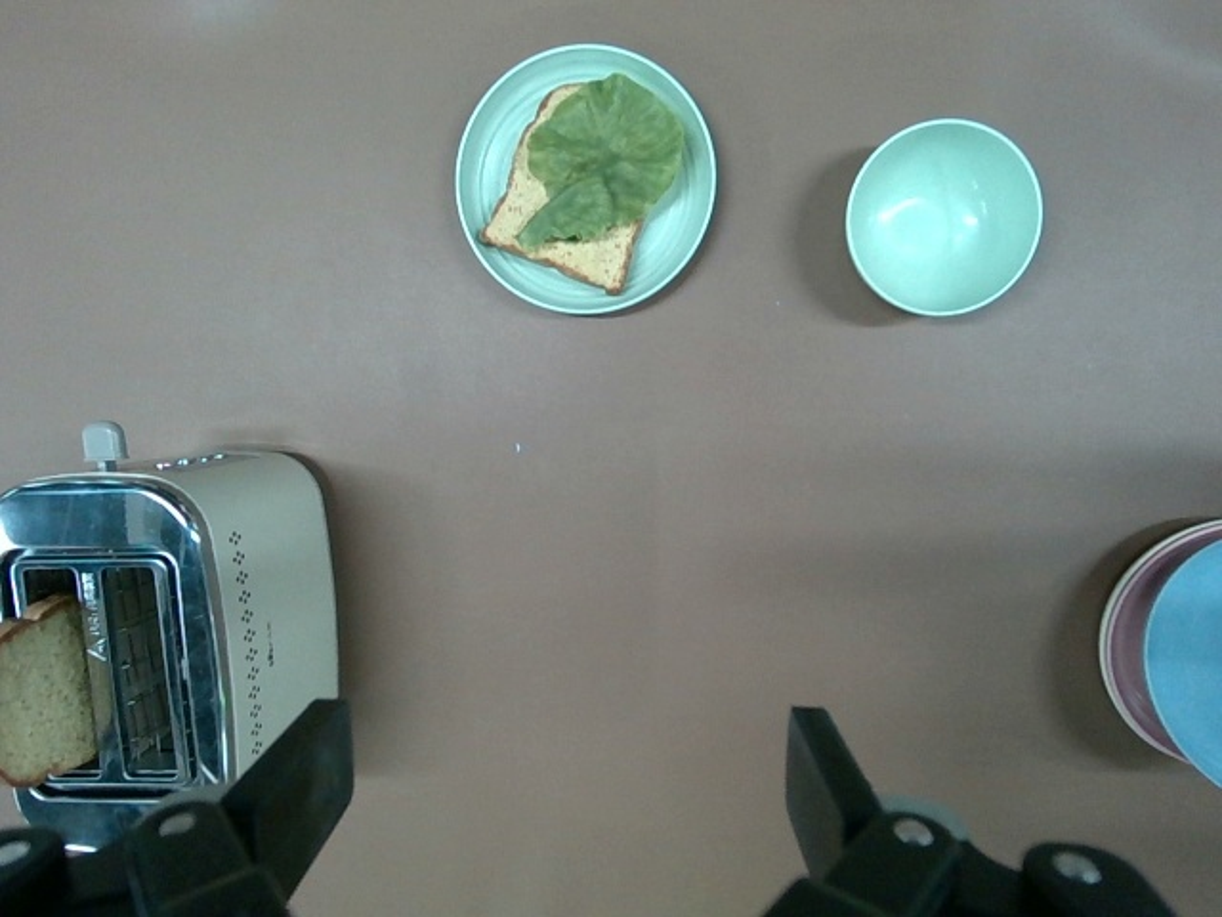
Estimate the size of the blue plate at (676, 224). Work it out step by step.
True span ≈ 20.1 cm
Opposite edges: (586, 44), (586, 314)
Apparent span = 314 - 44 = 270 px
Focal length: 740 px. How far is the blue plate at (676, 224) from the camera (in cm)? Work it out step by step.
Distance = focal length * true span / apparent span = 740 * 20.1 / 270 = 55.1 cm
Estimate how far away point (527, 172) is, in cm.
56.1
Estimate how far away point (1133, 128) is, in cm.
55.0
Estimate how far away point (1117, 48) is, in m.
0.545
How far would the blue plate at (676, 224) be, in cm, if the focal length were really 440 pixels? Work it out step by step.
Distance = focal length * true span / apparent span = 440 * 20.1 / 270 = 32.8 cm
